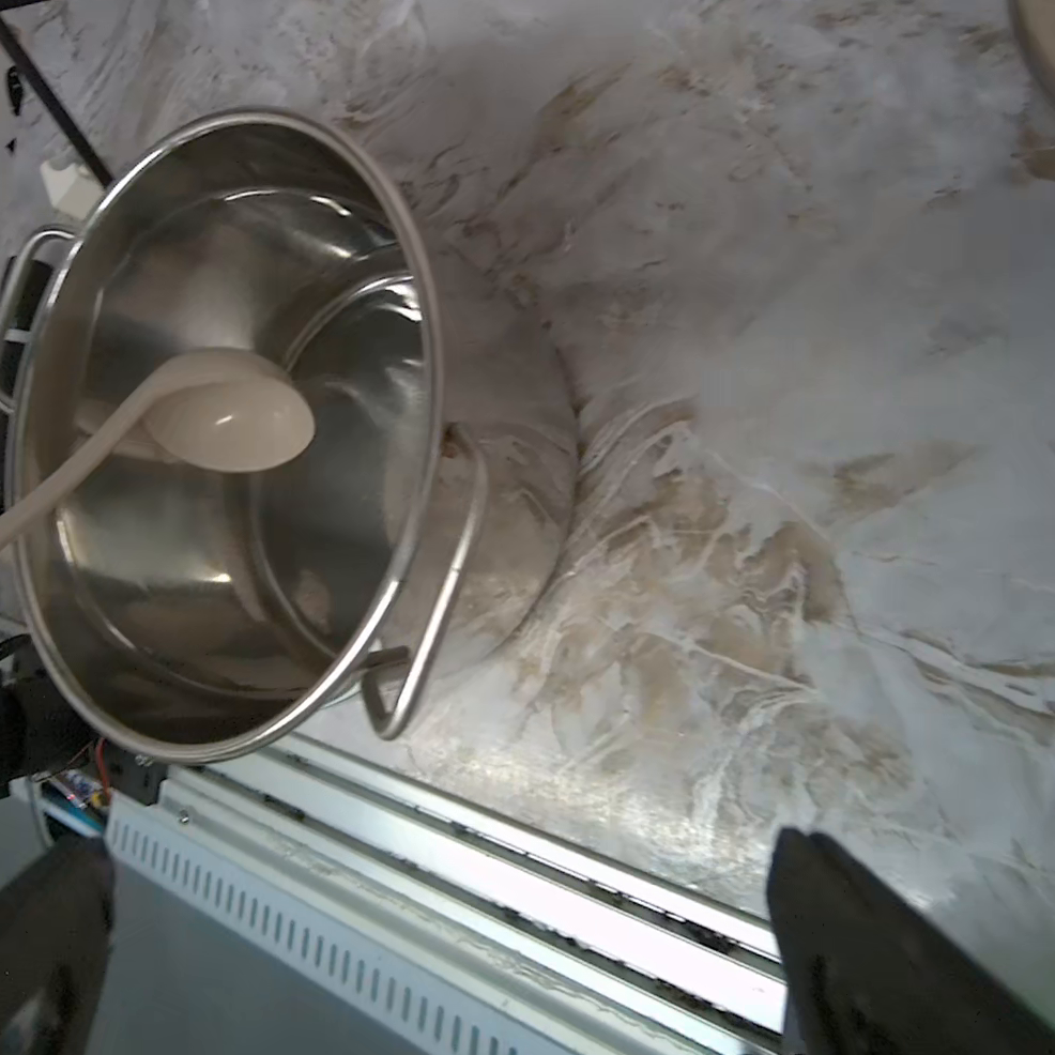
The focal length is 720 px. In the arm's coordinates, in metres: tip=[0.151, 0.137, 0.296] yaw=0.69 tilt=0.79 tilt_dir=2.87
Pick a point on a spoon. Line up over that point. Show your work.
Spoon: pixel (216, 404)
Going straight down, the gripper lands at: (755, 667)
Gap right in the image: about -0.180 m
Gap up in the image: about 0.103 m
Image right, in the arm's axes = (cos(yaw), sin(yaw)) = (cos(0.69), sin(0.69)) = (0.771, 0.637)
Image up, in the arm's axes = (-sin(yaw), cos(yaw)) = (-0.637, 0.771)
Move = gap right * image right + gap up * image up = -0.180 * (0.771, 0.637) + 0.103 * (-0.637, 0.771) = (-0.204, -0.035) m
Target = tip + move = (0.151, 0.137) + (-0.204, -0.035) = (-0.053, 0.102) m
Length of the move = sqrt((-0.204)^2 + (-0.035)^2) = 0.207 m
Already lined up (within 0.02 m)? 0.207 >= 0.02, so no
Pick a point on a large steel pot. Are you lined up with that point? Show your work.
Large steel pot: pixel (223, 596)
Going straight down, the gripper lands at: (755, 667)
Gap right in the image: about -0.271 m
Gap up in the image: about 0.029 m
Image right, in the arm's axes = (cos(yaw), sin(yaw)) = (cos(0.69), sin(0.69)) = (0.771, 0.637)
Image up, in the arm's axes = (-sin(yaw), cos(yaw)) = (-0.637, 0.771)
Move = gap right * image right + gap up * image up = -0.271 * (0.771, 0.637) + 0.029 * (-0.637, 0.771) = (-0.227, -0.150) m
Target = tip + move = (0.151, 0.137) + (-0.227, -0.150) = (-0.076, -0.013) m
Length of the move = sqrt((-0.227)^2 + (-0.150)^2) = 0.272 m
Lined up (within 0.02 m)? 0.272 >= 0.02, so no
